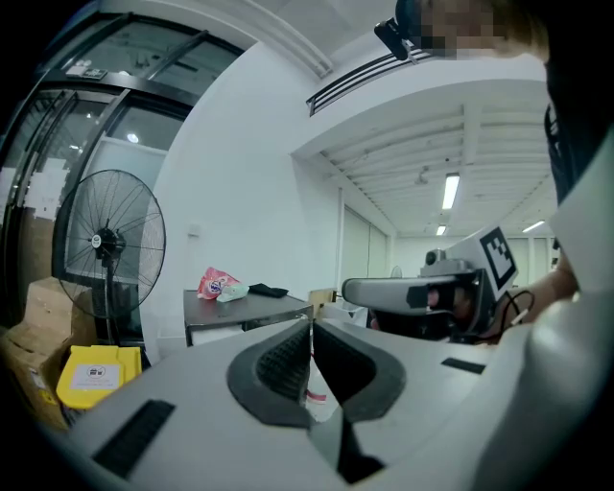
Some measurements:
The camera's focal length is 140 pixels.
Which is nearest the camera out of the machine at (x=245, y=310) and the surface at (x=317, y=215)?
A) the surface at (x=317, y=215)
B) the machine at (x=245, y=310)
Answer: B
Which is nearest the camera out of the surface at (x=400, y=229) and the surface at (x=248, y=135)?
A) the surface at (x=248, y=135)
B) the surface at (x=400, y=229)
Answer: A
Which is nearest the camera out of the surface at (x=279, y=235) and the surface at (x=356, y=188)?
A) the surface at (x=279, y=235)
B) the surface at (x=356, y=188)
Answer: A
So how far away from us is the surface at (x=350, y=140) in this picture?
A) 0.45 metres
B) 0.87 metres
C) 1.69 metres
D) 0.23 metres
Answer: C
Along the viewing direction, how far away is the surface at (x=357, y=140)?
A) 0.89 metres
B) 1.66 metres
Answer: B
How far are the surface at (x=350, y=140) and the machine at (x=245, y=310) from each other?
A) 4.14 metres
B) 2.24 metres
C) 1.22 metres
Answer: B
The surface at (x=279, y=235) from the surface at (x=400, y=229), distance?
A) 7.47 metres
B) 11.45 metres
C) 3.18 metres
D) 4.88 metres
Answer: D
